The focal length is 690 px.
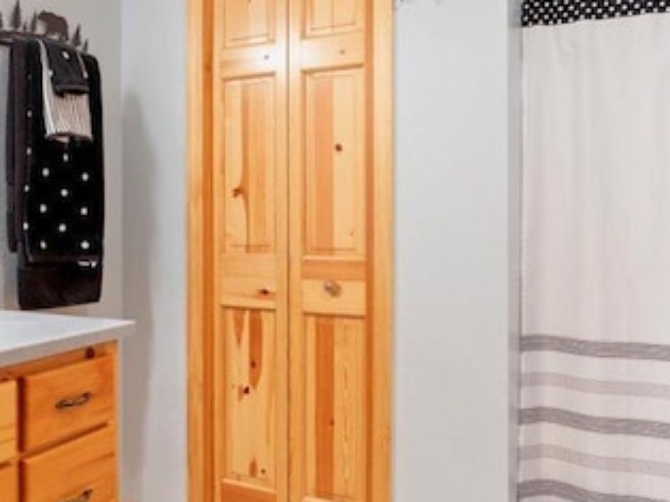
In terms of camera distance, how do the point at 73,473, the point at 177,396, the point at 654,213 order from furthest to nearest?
the point at 177,396 > the point at 654,213 > the point at 73,473

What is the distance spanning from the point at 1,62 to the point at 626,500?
2164mm

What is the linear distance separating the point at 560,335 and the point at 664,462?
41 cm

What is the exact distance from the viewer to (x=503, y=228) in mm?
1964

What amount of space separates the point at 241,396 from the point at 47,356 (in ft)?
3.39

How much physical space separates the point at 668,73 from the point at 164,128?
154 centimetres

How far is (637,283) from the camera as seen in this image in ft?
6.70

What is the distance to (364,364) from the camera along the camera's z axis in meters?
2.18

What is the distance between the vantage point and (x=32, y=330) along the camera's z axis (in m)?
1.46

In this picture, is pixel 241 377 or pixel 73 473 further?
pixel 241 377

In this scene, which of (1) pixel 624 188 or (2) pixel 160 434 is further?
(2) pixel 160 434

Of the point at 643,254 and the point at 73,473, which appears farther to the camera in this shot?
the point at 643,254

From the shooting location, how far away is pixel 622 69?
2.01 metres

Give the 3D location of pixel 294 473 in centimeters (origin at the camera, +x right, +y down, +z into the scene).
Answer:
(-14, 72, 230)

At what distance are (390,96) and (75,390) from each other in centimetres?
119

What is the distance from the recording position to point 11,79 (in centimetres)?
183

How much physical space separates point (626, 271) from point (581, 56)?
2.03 feet

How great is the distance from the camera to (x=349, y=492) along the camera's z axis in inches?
88.1

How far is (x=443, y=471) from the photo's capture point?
207cm

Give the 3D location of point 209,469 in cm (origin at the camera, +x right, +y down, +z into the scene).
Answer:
(-44, 75, 240)

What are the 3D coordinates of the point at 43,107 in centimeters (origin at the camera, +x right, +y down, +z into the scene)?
(-82, -40, 182)

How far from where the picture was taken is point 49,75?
184 cm

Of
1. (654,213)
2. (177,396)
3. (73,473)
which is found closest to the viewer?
(73,473)
